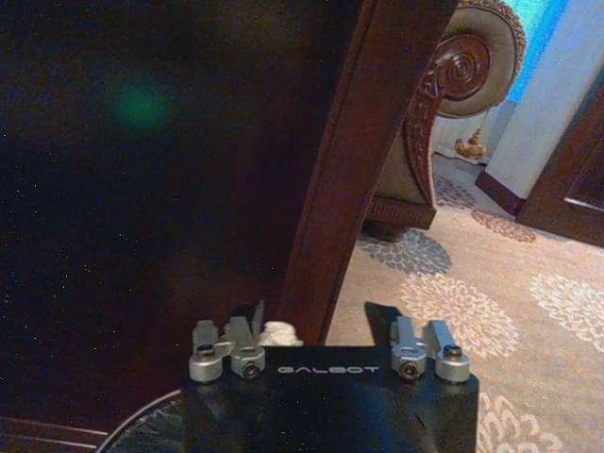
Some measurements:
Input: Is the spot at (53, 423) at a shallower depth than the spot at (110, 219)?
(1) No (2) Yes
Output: 1
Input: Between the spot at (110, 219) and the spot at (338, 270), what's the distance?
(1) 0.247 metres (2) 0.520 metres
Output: 1
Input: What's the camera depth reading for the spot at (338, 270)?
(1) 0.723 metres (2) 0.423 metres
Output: 2
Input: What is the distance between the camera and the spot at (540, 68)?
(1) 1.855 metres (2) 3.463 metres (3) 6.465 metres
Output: 1
